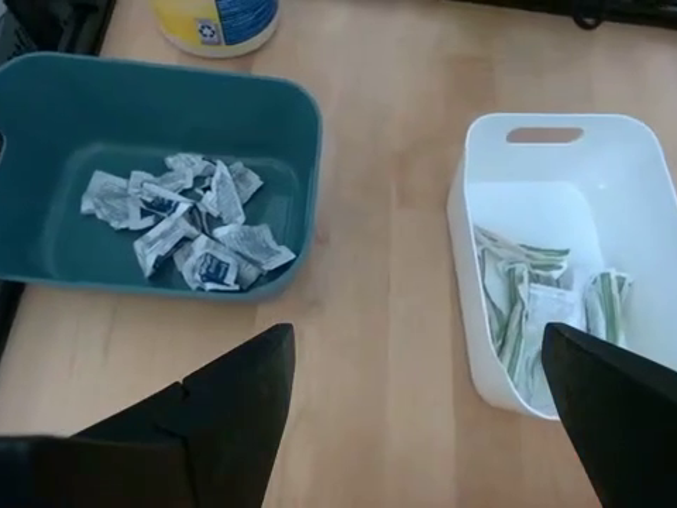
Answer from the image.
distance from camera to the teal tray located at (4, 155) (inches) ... 11.6
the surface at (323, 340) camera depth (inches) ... 12.4
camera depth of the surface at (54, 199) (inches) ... 13.2
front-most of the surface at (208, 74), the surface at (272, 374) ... surface at (272, 374)
